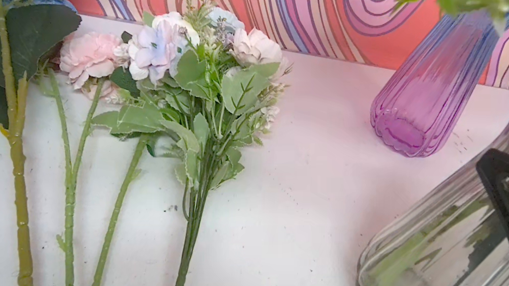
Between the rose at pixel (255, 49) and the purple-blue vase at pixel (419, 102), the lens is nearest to the rose.
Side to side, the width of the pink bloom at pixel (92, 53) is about 4.6 centimeters.
